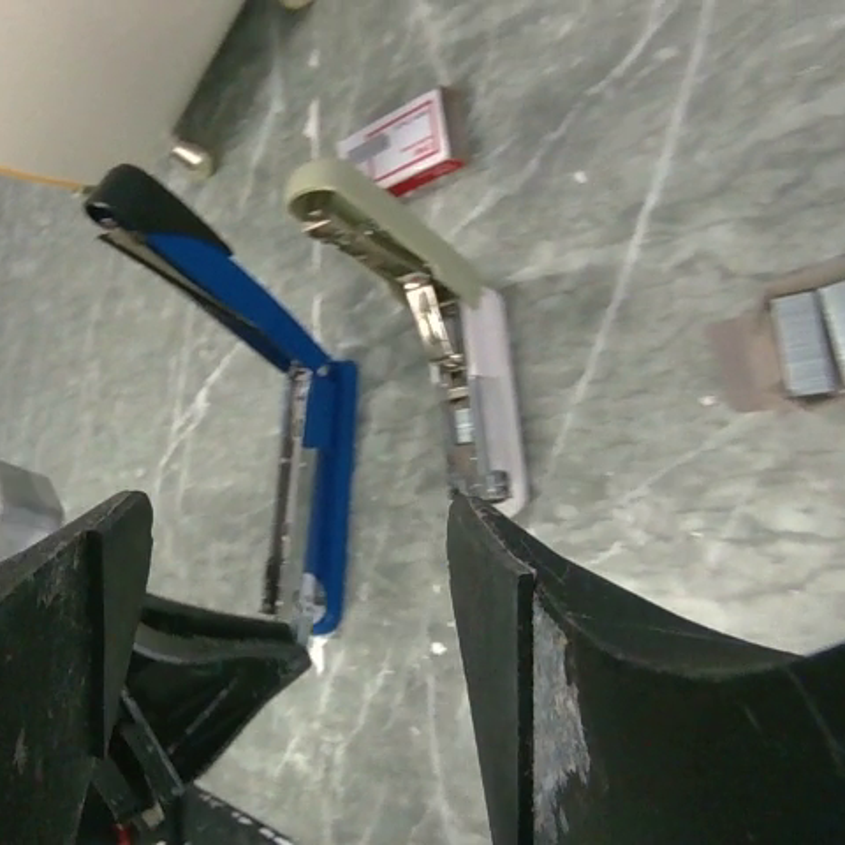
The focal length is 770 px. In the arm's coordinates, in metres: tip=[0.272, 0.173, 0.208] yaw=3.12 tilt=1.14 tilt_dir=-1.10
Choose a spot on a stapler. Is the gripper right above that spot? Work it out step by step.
Stapler: at (352, 215)
Spot straight below the gripper: (697, 490)
Gap right in the image ≈ -0.082 m
Gap up in the image ≈ 0.102 m
Image right, in the arm's axes = (cos(yaw), sin(yaw)) = (cos(3.12), sin(3.12)) = (-1.000, 0.022)
Image up, in the arm's axes = (-sin(yaw), cos(yaw)) = (-0.022, -1.000)
Move = gap right × image right + gap up × image up = -0.082 × (-1.000, 0.022) + 0.102 × (-0.022, -1.000) = (0.080, -0.104) m
New position = tip + move = (0.272, 0.173) + (0.080, -0.104) = (0.352, 0.069) m
Distance to move = √(0.080² + (-0.104)²) = 0.131 m
Lined up (within 0.02 m)? 0.131 ≥ 0.02, so no
